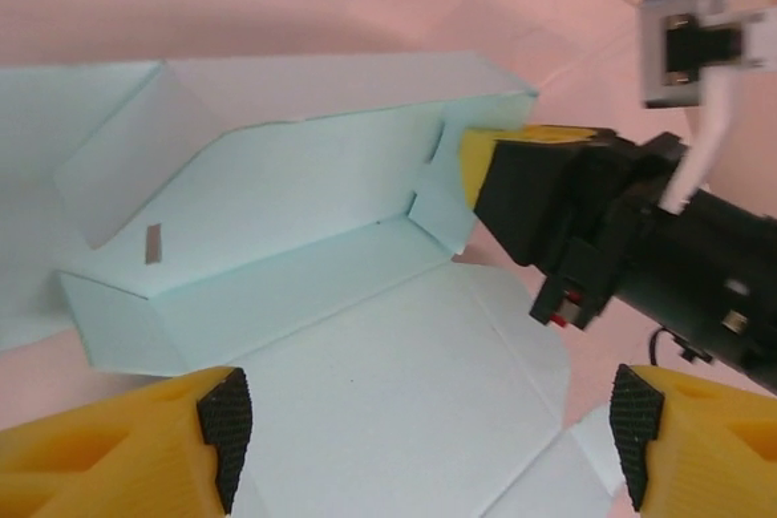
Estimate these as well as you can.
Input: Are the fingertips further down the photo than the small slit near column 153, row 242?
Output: Yes.
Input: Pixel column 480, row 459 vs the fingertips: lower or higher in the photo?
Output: In the photo, pixel column 480, row 459 appears lower than the fingertips.
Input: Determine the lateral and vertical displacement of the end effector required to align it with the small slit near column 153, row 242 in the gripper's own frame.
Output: Shift 10.3 cm to the left and 2.6 cm down.
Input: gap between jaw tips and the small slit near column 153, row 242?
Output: The gap is 14.4 cm.
